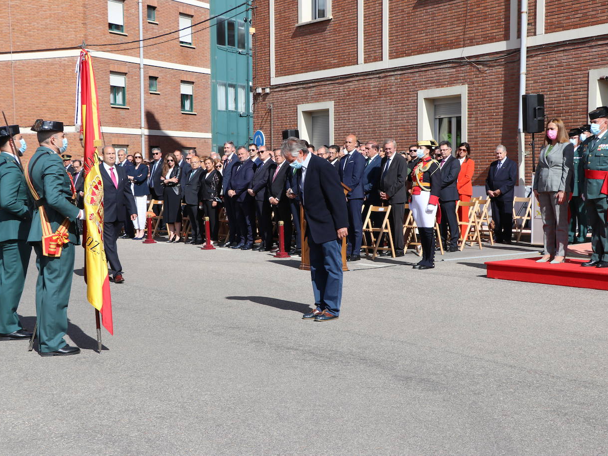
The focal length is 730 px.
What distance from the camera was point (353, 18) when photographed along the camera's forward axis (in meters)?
20.5

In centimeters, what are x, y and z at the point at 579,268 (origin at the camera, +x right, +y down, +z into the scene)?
(377, 55, 993)

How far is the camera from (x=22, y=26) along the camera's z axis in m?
34.2

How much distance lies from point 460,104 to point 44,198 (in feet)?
46.5

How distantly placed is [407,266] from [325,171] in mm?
4580

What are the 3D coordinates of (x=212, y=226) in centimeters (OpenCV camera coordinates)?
(-217, -4, 1735)

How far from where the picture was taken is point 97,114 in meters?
6.58

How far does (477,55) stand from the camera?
1781 centimetres

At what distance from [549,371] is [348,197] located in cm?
778

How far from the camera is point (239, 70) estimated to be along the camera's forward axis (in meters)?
44.0

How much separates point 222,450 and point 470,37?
15697mm

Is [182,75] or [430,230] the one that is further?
[182,75]

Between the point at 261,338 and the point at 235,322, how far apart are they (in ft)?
2.74

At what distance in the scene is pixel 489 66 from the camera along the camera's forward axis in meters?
17.6

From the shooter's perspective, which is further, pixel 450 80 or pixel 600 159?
pixel 450 80

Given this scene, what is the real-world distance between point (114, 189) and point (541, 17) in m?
10.8

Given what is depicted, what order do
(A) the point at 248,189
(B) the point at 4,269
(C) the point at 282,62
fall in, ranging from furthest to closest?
(C) the point at 282,62
(A) the point at 248,189
(B) the point at 4,269

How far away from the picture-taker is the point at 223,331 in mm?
7309

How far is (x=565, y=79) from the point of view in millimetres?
16197

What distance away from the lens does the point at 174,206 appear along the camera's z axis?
1770cm

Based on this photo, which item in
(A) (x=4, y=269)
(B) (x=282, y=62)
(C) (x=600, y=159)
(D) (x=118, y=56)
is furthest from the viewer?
(D) (x=118, y=56)

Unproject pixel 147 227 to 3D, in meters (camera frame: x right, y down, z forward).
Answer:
(-4.00, -0.01, 18.62)

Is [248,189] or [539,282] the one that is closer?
[539,282]
